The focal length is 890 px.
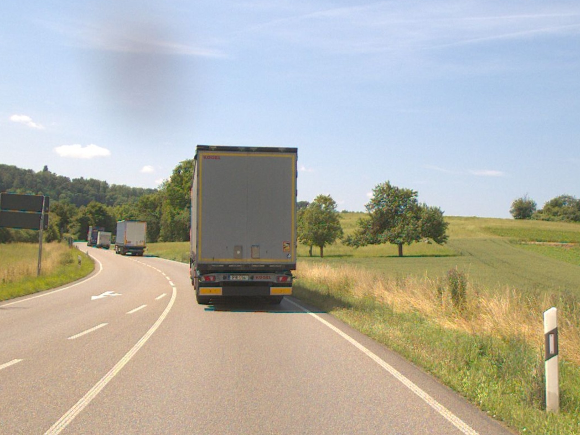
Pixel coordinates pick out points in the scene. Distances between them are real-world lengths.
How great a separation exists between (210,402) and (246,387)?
1066 mm

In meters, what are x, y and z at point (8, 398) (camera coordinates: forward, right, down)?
(9.14, -2.88, 1.77)

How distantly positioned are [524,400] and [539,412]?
2.16 feet

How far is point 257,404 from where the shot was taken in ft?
29.4

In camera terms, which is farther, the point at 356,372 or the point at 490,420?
the point at 356,372

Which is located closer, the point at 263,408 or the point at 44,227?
the point at 263,408

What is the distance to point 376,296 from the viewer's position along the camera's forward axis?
25290 mm

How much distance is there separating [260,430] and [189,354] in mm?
5826

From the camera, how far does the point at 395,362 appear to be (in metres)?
12.2

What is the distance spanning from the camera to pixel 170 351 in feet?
44.1

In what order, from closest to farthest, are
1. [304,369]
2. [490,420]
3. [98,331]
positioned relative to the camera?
[490,420]
[304,369]
[98,331]

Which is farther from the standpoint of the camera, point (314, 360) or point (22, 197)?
point (22, 197)

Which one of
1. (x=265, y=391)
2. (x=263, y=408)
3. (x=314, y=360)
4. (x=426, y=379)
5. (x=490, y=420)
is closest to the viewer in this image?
(x=490, y=420)

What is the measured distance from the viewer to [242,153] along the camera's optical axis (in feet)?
72.2

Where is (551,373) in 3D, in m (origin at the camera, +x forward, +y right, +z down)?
(8.63, 2.55, 1.44)

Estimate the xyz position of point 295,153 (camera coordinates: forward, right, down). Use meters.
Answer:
(22.13, 0.15, -1.50)

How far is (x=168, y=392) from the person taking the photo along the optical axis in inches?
380

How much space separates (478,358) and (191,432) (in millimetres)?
5612

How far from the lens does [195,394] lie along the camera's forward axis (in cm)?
954

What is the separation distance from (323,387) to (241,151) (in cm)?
1271

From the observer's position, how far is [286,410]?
850 centimetres

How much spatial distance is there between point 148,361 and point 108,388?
230cm

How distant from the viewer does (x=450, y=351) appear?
12995 mm
